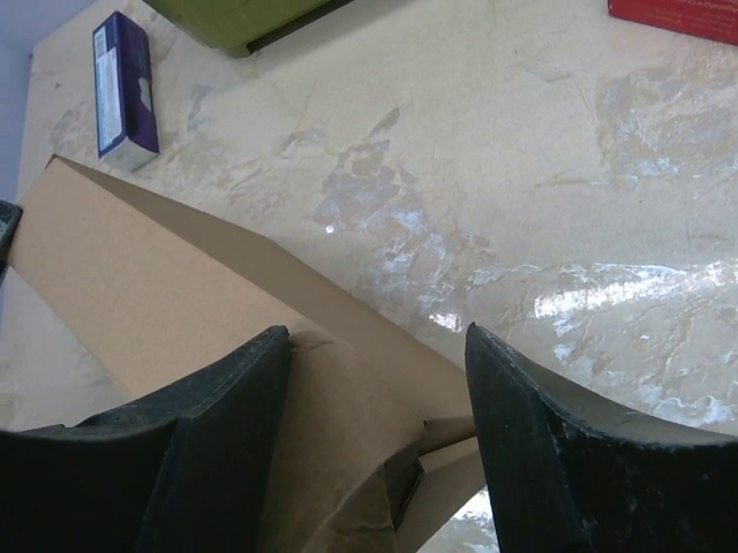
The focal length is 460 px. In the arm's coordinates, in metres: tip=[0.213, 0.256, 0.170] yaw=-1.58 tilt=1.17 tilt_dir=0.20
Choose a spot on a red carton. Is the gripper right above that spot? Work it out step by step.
Red carton: at (700, 17)
Spot straight below the gripper: (488, 367)
Gap right in the image ≈ 0.143 m
Gap up in the image ≈ 0.202 m
Image right, in the arm's axes = (cos(yaw), sin(yaw)) = (cos(-1.58), sin(-1.58)) = (-0.009, -1.000)
Image up, in the arm's axes = (-sin(yaw), cos(yaw)) = (1.000, -0.009)
Move = gap right * image right + gap up * image up = 0.143 * (-0.009, -1.000) + 0.202 * (1.000, -0.009) = (0.201, -0.145) m
Target = tip + move = (0.213, 0.256) + (0.201, -0.145) = (0.414, 0.111) m
Length of the move = sqrt(0.201^2 + (-0.145)^2) = 0.248 m
Lined up (within 0.02 m)? 0.248 >= 0.02, so no
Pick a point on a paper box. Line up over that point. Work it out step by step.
Paper box: at (163, 287)
Spot straight below the gripper: (488, 367)
Gap right in the image ≈ -0.092 m
Gap up in the image ≈ 0.024 m
Image right, in the arm's axes = (cos(yaw), sin(yaw)) = (cos(-1.58), sin(-1.58)) = (-0.009, -1.000)
Image up, in the arm's axes = (-sin(yaw), cos(yaw)) = (1.000, -0.009)
Move = gap right * image right + gap up * image up = -0.092 * (-0.009, -1.000) + 0.024 * (1.000, -0.009) = (0.025, 0.092) m
Target = tip + move = (0.213, 0.256) + (0.025, 0.092) = (0.238, 0.348) m
Length of the move = sqrt(0.025^2 + 0.092^2) = 0.095 m
Lined up before the move (within 0.02 m)? 0.095 >= 0.02, so no
